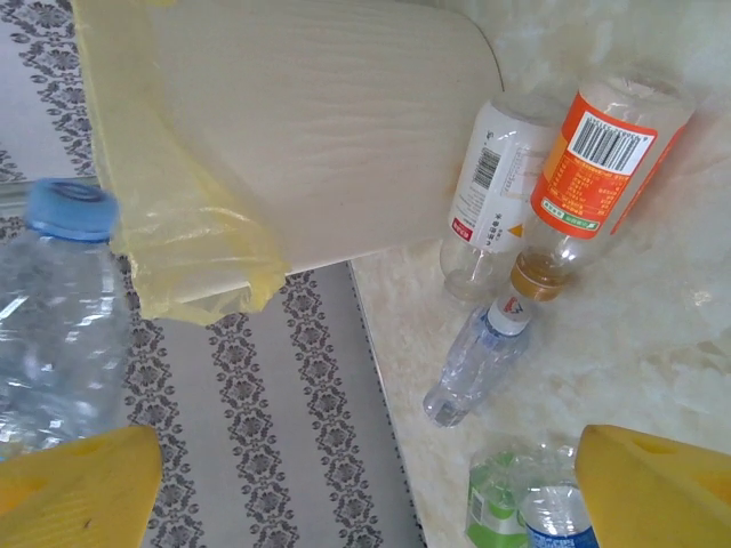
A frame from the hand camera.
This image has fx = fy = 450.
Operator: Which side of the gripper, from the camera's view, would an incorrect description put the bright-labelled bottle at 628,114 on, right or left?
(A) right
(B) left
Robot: B
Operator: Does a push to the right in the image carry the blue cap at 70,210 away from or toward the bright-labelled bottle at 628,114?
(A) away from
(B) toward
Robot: B
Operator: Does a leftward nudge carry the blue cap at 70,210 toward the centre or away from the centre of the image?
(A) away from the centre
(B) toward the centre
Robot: A
